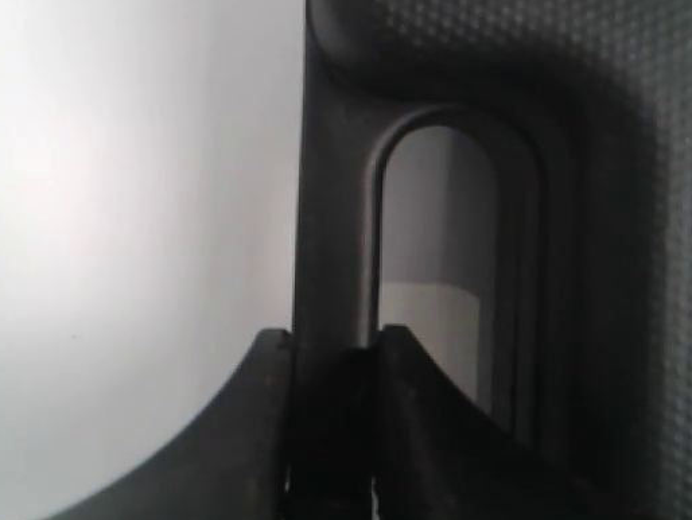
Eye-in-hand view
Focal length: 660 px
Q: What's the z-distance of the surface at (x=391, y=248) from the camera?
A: 15.6 centimetres
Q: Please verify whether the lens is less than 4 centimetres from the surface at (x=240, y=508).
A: no
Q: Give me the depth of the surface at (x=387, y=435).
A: 9.5 centimetres
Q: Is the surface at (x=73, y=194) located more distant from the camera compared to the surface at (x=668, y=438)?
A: yes
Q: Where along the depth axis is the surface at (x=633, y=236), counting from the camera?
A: 9.2 centimetres
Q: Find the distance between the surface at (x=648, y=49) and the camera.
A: 8.9 centimetres
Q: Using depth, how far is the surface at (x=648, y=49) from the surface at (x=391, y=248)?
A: 7.7 centimetres
